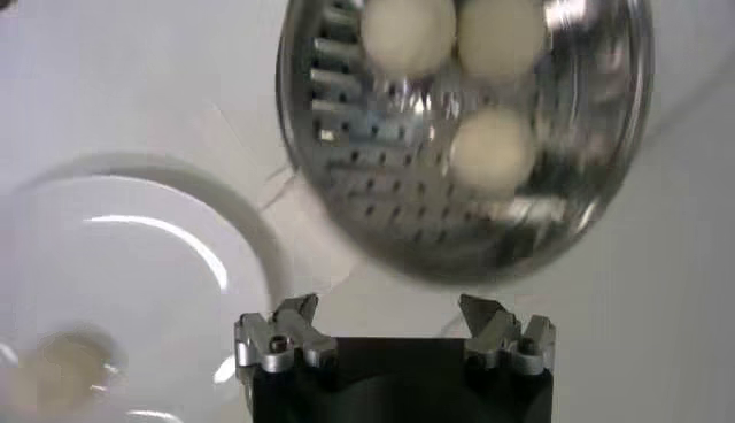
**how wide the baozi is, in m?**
0.071

